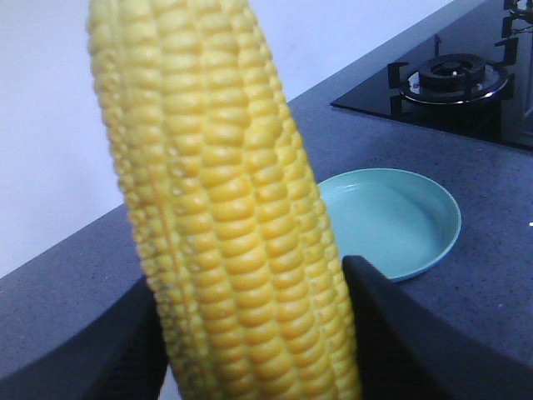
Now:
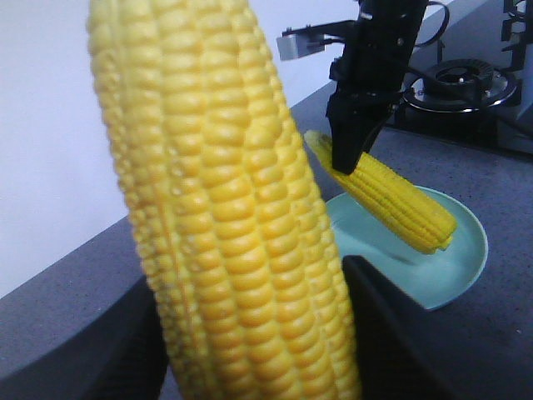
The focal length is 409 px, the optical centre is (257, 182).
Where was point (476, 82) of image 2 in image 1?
[468, 75]
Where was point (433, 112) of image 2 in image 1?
[427, 103]
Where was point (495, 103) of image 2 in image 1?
[486, 95]
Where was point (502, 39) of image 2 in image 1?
[502, 36]
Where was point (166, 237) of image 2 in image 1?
moved
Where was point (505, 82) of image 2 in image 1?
[497, 76]
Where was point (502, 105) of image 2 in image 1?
[494, 97]
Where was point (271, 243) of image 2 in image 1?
moved
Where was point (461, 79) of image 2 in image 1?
[455, 73]
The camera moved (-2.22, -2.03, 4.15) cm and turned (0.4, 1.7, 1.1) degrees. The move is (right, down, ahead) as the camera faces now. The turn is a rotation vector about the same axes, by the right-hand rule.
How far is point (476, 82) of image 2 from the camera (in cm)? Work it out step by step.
Match in image 1: (468, 75)
Lens distortion: small
Corrected for the turn = (468, 75) rotated by (-0.4, -1.7, -1.1) degrees = (450, 76)
Shift in x = 450 - 476 = -26 px
Pixels from centre = 450 - 257 = 193 px
Depth = (focal length * move right - pixels from centre * move ahead) / shift = (409 * (-2.22) - 193 * 4.15) / (-26) = (-907.98 - 800.95) / (-26) = -1708.93 / (-26) = 65.7 cm
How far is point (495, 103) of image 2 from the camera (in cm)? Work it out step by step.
Match in image 1: (486, 95)
Lens distortion: small
Corrected for the turn = (486, 95) rotated by (-0.4, -1.7, -1.1) degrees = (468, 95)
Shift in x = 468 - 495 = -27 px
Pixels from centre = 468 - 257 = 211 px
Depth = (focal length * move right - pixels from centre * move ahead) / shift = (409 * (-2.22) - 211 * 4.15) / (-27) = (-907.98 - 875.65) / (-27) = -1783.63 / (-27) = 66.1 cm
